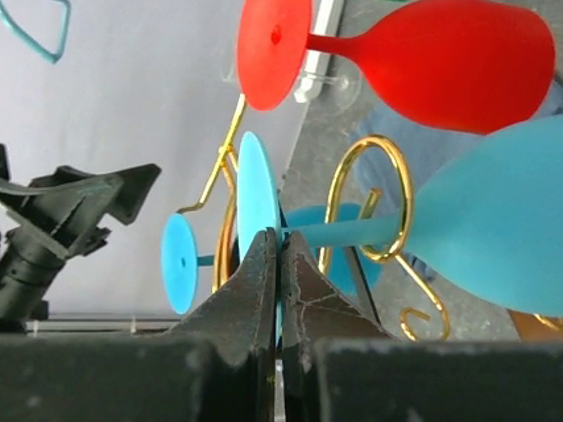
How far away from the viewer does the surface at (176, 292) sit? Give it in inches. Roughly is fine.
Maybe 15in.

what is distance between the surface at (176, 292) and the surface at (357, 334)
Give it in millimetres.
It comes to 331mm.

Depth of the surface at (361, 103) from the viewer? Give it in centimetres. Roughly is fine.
68cm from the camera.

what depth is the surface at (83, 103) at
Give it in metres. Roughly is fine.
Maybe 0.77m.

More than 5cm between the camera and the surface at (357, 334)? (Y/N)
Y

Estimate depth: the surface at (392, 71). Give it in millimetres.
Looks like 266mm.

